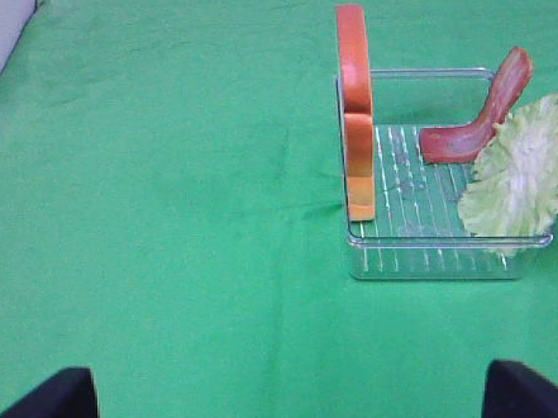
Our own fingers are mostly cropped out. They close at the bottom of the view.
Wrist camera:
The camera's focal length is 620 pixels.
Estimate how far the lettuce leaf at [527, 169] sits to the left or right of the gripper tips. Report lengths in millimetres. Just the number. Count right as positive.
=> +173
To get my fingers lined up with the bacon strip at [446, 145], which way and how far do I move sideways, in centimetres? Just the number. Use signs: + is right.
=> +14.0
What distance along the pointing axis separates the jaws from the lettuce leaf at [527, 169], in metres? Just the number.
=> 0.327
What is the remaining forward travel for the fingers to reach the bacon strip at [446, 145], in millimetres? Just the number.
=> 421
